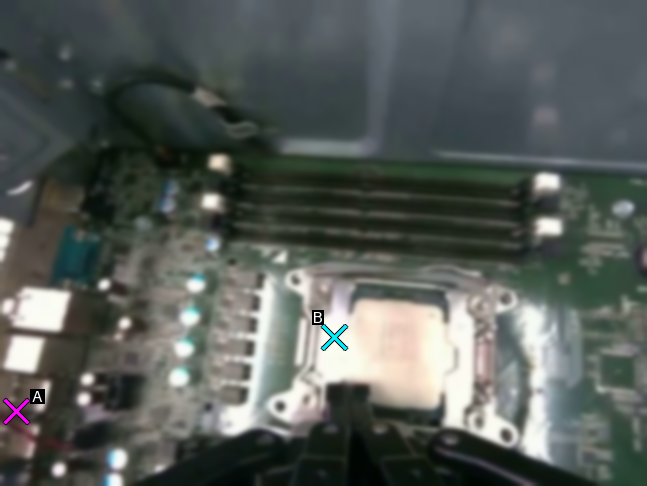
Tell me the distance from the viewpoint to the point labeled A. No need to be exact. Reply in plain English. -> The camera sees the point labeled A at a depth of 7 inches.
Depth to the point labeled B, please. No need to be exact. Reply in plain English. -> The camera is separated from the point labeled B by 7 inches.
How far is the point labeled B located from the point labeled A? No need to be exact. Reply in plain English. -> As the crow flies, the point labeled B to the point labeled A is 5 inches.
